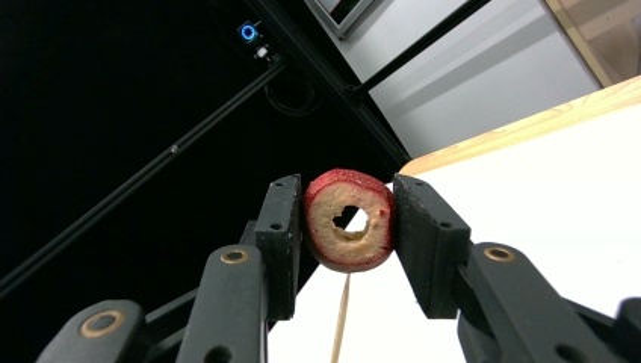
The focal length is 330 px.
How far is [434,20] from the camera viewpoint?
1319 mm

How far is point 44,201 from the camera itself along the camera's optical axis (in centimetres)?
103.3

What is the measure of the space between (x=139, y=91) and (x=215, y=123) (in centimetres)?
28.8

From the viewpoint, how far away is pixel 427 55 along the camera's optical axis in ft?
4.71

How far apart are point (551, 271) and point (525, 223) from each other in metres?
0.06

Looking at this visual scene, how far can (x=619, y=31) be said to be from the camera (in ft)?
4.02

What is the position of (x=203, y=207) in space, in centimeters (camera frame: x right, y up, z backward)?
(-43.7, -10.1, -123.3)

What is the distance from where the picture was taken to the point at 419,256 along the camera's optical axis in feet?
0.26

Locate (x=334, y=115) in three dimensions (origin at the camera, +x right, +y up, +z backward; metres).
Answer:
(0.070, 0.305, -1.534)

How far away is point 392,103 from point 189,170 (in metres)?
1.04

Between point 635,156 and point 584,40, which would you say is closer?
point 635,156

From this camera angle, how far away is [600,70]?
1128 millimetres

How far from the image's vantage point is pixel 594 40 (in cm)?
110.8

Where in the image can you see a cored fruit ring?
(348, 221)

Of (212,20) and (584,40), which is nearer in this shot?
(584,40)

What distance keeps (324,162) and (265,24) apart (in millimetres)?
636

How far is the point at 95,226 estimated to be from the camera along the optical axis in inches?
41.90

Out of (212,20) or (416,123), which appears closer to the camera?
(212,20)
